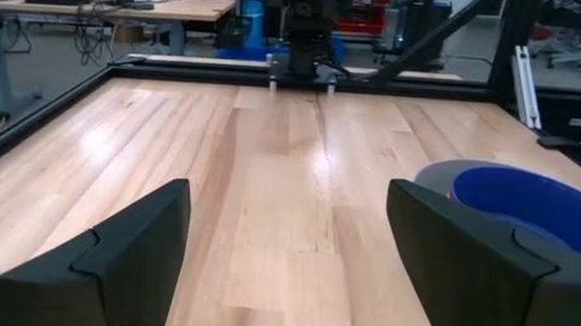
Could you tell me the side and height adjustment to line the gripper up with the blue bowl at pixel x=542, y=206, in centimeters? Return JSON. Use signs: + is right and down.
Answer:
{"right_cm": 24.1, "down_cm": 12.5}
